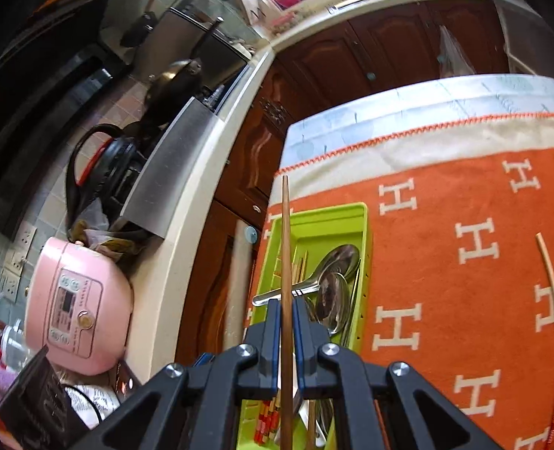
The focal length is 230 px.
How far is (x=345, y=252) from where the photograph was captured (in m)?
0.233

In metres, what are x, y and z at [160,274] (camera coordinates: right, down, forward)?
(-0.179, 0.071, 0.311)

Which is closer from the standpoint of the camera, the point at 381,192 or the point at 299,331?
the point at 299,331

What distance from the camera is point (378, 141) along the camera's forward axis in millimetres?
298

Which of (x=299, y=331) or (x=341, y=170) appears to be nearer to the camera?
(x=299, y=331)

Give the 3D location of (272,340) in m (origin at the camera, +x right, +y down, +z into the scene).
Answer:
(-0.002, 0.046, 0.084)

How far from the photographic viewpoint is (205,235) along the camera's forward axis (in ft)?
1.268

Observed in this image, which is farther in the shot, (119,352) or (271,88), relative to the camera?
(271,88)

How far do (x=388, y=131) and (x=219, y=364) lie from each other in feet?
1.162

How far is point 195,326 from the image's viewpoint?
0.328m

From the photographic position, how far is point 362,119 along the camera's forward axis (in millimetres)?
347

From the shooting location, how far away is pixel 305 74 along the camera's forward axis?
87.4 centimetres

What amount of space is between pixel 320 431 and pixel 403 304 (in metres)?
0.152

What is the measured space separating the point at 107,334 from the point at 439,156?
1.786 ft

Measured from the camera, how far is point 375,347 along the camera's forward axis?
0.589ft

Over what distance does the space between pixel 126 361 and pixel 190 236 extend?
10.10 inches

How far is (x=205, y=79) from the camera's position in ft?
2.760

